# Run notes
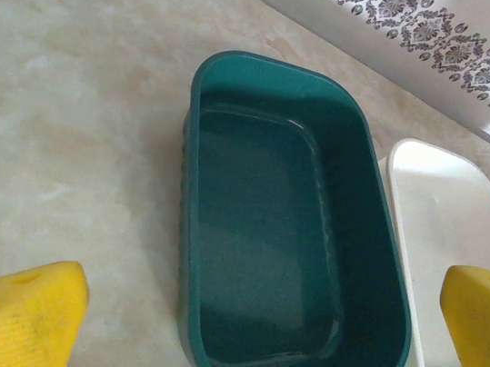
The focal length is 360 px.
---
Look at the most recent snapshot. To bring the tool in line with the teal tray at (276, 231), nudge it right.
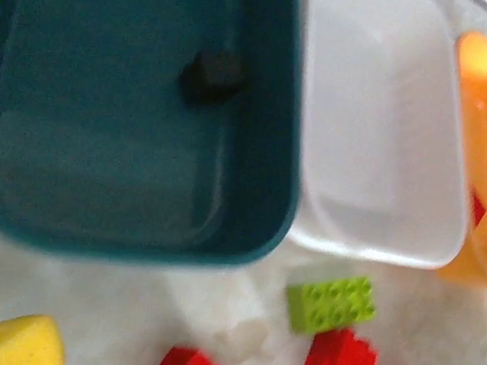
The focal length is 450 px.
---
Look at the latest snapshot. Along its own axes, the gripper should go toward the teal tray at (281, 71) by 0.3 cm left and 0.8 cm up.
